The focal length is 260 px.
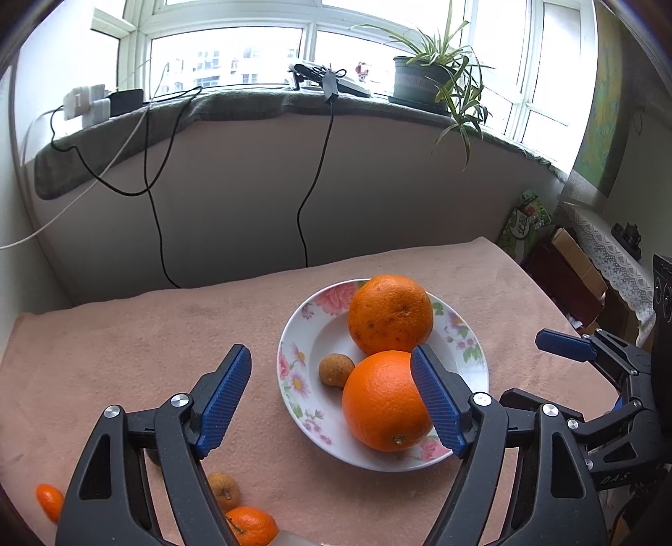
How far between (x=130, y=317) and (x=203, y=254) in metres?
0.186

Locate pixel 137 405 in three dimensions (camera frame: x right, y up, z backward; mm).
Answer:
(-164, -107, -154)

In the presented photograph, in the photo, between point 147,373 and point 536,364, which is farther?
point 536,364

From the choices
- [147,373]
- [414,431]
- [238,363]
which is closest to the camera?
[238,363]

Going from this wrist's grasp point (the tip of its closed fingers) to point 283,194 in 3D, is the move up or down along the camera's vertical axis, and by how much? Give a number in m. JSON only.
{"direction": "up", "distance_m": 0.164}

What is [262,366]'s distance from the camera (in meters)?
0.206

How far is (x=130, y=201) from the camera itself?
277mm

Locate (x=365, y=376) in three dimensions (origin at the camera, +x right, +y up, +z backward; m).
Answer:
(0.021, -0.059, -0.149)

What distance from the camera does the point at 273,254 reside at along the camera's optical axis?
43.9 cm

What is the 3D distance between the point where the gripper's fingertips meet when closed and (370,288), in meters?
0.086

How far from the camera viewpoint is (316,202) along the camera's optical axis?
0.408 metres

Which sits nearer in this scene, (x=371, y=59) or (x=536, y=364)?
(x=536, y=364)

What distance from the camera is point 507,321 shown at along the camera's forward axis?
10.85 inches

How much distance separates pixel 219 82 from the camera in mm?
773

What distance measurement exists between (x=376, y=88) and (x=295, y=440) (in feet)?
4.076

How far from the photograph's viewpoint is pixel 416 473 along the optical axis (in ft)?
0.476

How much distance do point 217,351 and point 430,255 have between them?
308 mm

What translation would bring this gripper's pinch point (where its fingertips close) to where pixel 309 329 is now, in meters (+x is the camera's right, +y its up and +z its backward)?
(-0.018, -0.008, -0.085)

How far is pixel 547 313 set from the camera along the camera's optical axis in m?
0.292

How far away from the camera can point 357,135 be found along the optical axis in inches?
14.14

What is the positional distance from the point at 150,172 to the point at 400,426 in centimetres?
39.4

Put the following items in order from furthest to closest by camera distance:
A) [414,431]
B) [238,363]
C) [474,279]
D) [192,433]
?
[474,279], [414,431], [238,363], [192,433]

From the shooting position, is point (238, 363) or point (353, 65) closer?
point (238, 363)

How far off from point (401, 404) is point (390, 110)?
41.7cm

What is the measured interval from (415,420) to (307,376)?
3.60 inches

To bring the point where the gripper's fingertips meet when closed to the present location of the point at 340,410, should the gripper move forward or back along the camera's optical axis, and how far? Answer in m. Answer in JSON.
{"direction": "forward", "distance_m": 0.048}

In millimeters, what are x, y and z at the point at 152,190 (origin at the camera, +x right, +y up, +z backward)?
(-251, 126, -284)
